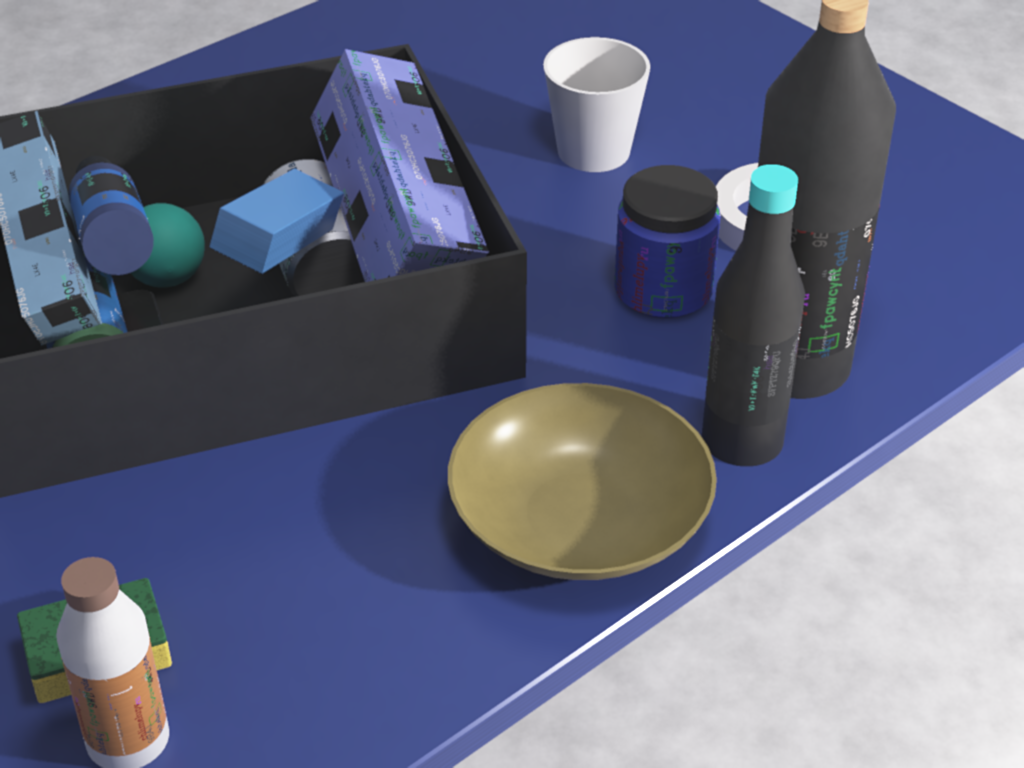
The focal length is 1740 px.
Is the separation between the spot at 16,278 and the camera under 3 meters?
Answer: yes
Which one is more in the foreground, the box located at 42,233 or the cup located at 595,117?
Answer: the box
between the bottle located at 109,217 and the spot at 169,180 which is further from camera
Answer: the spot at 169,180
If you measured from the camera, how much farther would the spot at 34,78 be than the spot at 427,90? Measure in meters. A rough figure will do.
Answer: 1.6 meters
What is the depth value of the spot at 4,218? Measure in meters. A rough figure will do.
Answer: 1.3 meters
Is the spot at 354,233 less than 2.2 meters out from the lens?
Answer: yes
